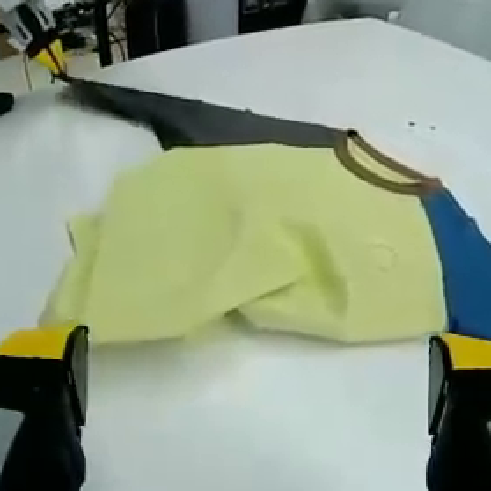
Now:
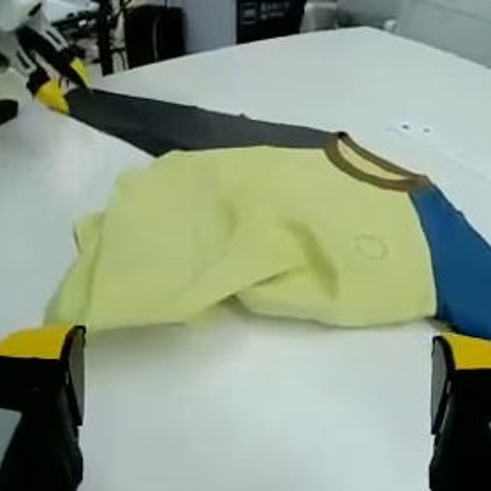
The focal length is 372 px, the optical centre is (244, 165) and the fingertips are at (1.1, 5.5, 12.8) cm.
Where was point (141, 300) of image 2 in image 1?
[138, 312]
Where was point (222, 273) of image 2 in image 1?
[225, 282]
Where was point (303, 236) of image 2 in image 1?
[310, 244]
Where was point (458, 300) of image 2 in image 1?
[468, 314]
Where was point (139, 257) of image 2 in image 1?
[138, 264]
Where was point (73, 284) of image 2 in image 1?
[68, 287]
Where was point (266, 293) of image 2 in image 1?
[271, 306]
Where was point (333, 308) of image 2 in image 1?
[341, 324]
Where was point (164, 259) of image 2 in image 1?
[164, 266]
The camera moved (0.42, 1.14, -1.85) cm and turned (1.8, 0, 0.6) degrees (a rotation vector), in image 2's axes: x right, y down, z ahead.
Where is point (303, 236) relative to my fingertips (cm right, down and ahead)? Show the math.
In image 1: (310, 244)
Lens distortion: small
With the camera's turn undone = (310, 244) rotated by (-1.8, 0, -0.6) degrees = (311, 256)
Disparity in y = 256 - 236 = 20 px
Pixels from centre = 256 - 165 = 91 px
Depth = (focal length * move down - pixels from centre * move ahead) / disparity = (372 * 1.14 - 91 * (-1.85)) / 20 = (424.08 - (-168.35)) / 20 = 592.43 / 20 = 29.6 cm
Right of the camera ≈ 4.8 cm
Down from the camera ≈ 5.8 cm
From the fingertips = (right, down, depth) - fingertips = (4.8, 5.8, 29.6) - (1.1, 5.5, 12.8) = (3.7, 0.3, 16.8) cm
Between the fingers? no
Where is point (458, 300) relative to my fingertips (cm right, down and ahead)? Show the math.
In image 1: (468, 314)
Lens distortion: too large to triangulate
Estimated depth ≈ 25.1 cm
Right of the camera ≈ 17.3 cm
Down from the camera ≈ 10.9 cm
From the fingertips = (right, down, depth) - fingertips = (17.3, 10.9, 25.1) - (1.1, 5.5, 12.8) = (16.2, 5.4, 12.3) cm
Between the fingers? no
